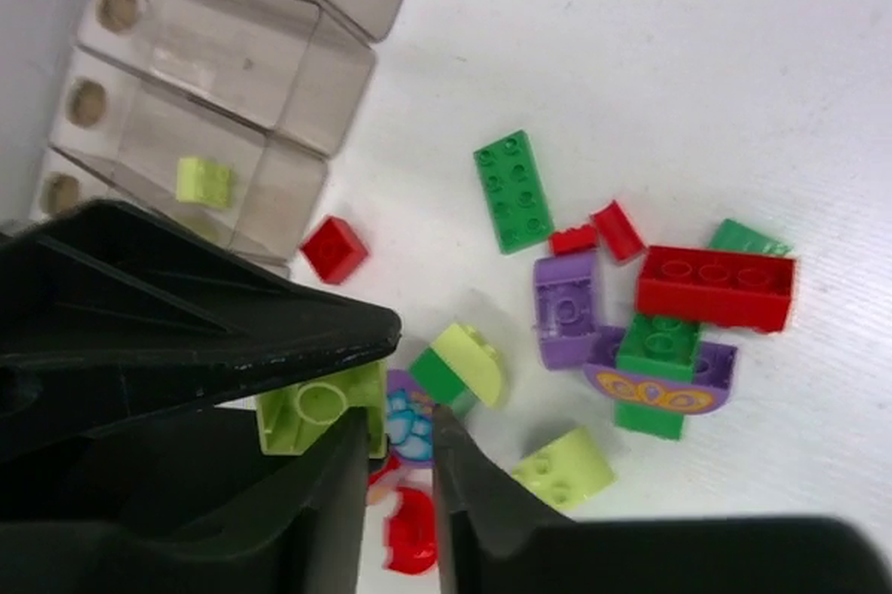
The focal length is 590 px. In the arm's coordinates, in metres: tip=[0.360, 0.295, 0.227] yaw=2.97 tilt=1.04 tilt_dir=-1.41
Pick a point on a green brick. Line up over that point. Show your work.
Green brick: pixel (514, 192)
Where the gripper would land: (585, 399)
Error right in the image ~ -0.032 m
Error up in the image ~ 0.115 m
Image right, in the arm's axes = (cos(yaw), sin(yaw)) = (cos(2.97), sin(2.97)) = (-0.985, 0.171)
Image up, in the arm's axes = (-sin(yaw), cos(yaw)) = (-0.171, -0.985)
Move = error right * image right + error up * image up = -0.032 * (-0.985, 0.171) + 0.115 * (-0.171, -0.985) = (0.012, -0.119) m
Goal = tip + move = (0.360, 0.295) + (0.012, -0.119) = (0.372, 0.176) m
Distance to move = sqrt(0.012**2 + (-0.119)**2) = 0.120 m
Already lined up (within 0.02 m)? 0.120 >= 0.02, so no
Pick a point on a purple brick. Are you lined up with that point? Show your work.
Purple brick: pixel (563, 297)
Where the gripper would land: (585, 399)
Error right in the image ~ -0.004 m
Error up in the image ~ 0.053 m
Image right, in the arm's axes = (cos(yaw), sin(yaw)) = (cos(2.97), sin(2.97)) = (-0.985, 0.171)
Image up, in the arm's axes = (-sin(yaw), cos(yaw)) = (-0.171, -0.985)
Move = error right * image right + error up * image up = -0.004 * (-0.985, 0.171) + 0.053 * (-0.171, -0.985) = (-0.005, -0.053) m
Goal = tip + move = (0.360, 0.295) + (-0.005, -0.053) = (0.355, 0.242) m
Distance to move = sqrt((-0.005)**2 + (-0.053)**2) = 0.053 m
Lined up (within 0.02 m)? 0.053 >= 0.02, so no
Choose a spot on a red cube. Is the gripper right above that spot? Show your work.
Red cube: pixel (332, 249)
Where the gripper would land: (585, 399)
Error right in the image ~ -0.149 m
Error up in the image ~ 0.095 m
Image right, in the arm's axes = (cos(yaw), sin(yaw)) = (cos(2.97), sin(2.97)) = (-0.985, 0.171)
Image up, in the arm's axes = (-sin(yaw), cos(yaw)) = (-0.171, -0.985)
Move = error right * image right + error up * image up = -0.149 * (-0.985, 0.171) + 0.095 * (-0.171, -0.985) = (0.131, -0.119) m
Goal = tip + move = (0.360, 0.295) + (0.131, -0.119) = (0.491, 0.176) m
Distance to move = sqrt(0.131**2 + (-0.119)**2) = 0.177 m
Lined up (within 0.02 m)? 0.177 >= 0.02, so no
